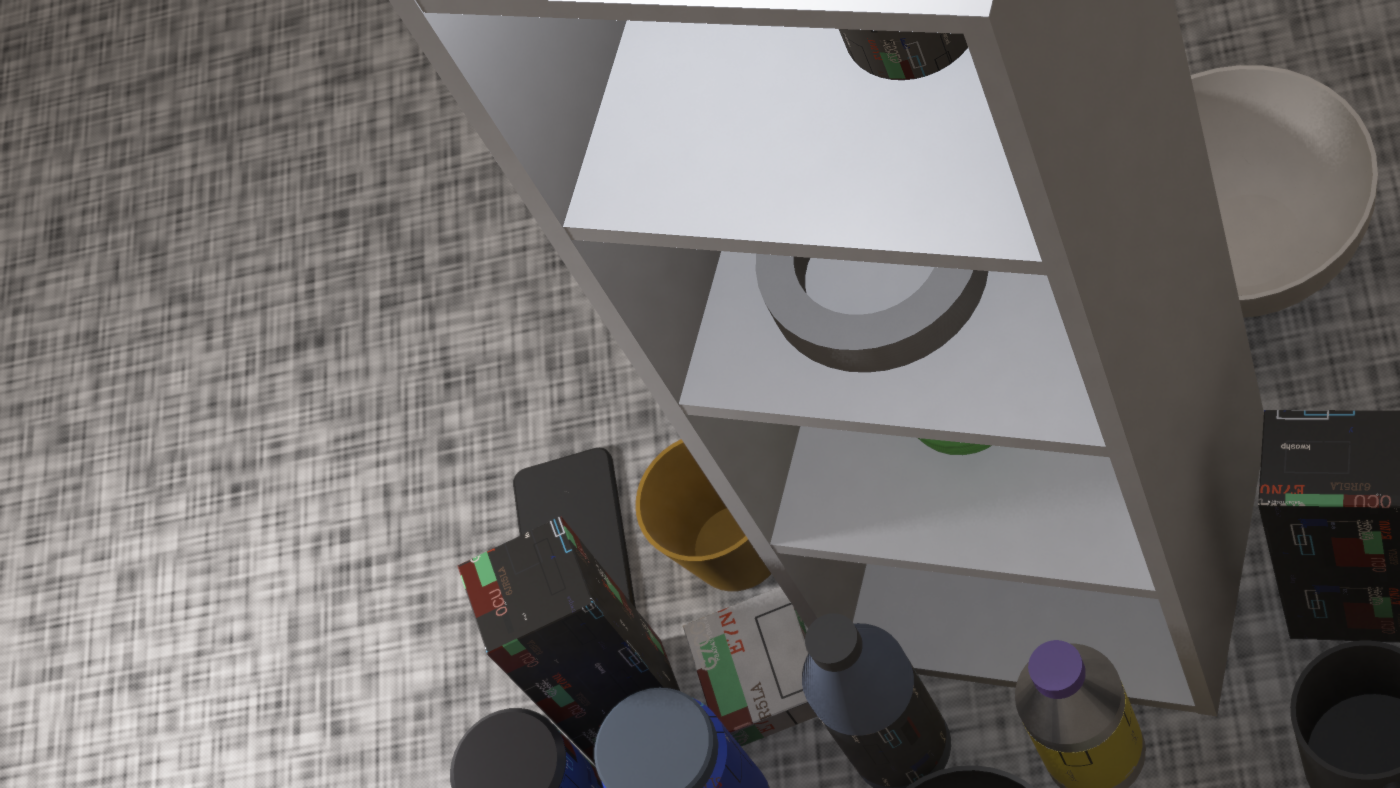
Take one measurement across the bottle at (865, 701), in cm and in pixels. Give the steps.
True size: about 6.1 cm
Edges: (825, 726), (916, 672)
Size in the image = sqrt((916 - 825)^2 + (726 - 672)^2) = 106 px
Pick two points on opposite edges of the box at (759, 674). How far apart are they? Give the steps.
True size: about 8.7 cm
Edges: (732, 605), (781, 730)
Size in the image = sqrt((781 - 732)^2 + (730 - 605)^2) = 134 px
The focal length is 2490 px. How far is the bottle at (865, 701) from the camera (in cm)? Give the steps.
Distance = focal length * true size / size in the image = 2490 * 6.1 / 106 = 143.3 cm
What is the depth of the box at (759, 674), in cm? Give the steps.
Distance = focal length * true size / size in the image = 2490 * 8.7 / 134 = 161.7 cm
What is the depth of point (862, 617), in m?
1.574
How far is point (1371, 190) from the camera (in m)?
1.533
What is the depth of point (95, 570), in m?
1.779
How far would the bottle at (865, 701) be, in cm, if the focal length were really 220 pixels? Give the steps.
Distance = focal length * true size / size in the image = 220 * 6.1 / 106 = 12.7 cm
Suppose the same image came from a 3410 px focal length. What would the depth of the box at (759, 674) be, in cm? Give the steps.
Distance = focal length * true size / size in the image = 3410 * 8.7 / 134 = 221.4 cm
